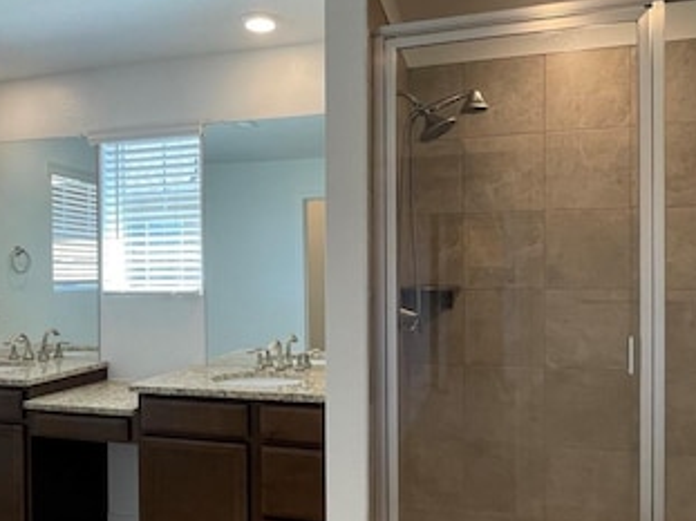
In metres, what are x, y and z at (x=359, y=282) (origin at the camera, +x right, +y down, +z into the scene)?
(0.03, 0.07, 1.85)

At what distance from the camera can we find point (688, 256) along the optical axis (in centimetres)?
239

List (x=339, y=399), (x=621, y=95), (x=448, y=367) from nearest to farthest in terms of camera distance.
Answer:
(x=339, y=399) < (x=621, y=95) < (x=448, y=367)

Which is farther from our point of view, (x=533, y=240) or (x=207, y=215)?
(x=207, y=215)

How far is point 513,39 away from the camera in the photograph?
81.5 inches

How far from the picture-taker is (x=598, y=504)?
254 cm

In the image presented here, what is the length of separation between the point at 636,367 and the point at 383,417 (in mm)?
836

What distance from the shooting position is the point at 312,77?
289 cm

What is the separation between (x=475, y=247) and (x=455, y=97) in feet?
2.14

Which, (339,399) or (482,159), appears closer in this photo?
(339,399)

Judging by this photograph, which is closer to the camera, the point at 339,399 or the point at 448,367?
the point at 339,399

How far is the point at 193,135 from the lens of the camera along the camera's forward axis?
3069mm

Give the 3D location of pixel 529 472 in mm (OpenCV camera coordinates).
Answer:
(804, 952, 2645)

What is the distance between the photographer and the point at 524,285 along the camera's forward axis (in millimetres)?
2627

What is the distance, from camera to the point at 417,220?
2.38 meters

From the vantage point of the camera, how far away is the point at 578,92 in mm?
2427

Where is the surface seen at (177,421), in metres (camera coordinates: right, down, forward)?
(-0.70, 0.67, 2.40)

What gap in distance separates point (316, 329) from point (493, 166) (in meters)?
1.11

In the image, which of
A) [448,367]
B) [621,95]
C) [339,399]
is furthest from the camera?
[448,367]

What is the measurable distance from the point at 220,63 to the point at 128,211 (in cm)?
92

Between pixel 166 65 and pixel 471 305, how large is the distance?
77.8 inches

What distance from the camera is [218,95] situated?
302cm

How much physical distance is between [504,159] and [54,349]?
103 inches
